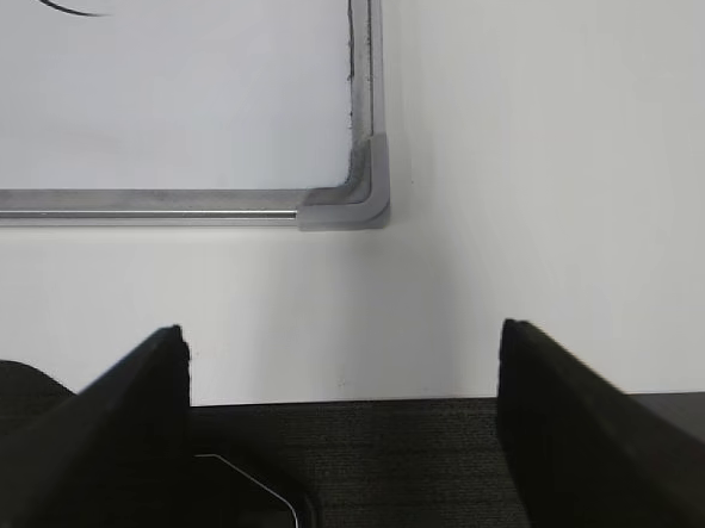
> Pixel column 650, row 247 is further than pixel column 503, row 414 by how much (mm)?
183mm
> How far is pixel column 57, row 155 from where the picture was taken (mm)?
300mm
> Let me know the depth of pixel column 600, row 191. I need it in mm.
306mm
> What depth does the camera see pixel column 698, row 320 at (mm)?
295mm
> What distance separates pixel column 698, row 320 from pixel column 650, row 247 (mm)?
42mm
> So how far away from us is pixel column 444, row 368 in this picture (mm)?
287mm
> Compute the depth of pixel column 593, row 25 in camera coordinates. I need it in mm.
325mm
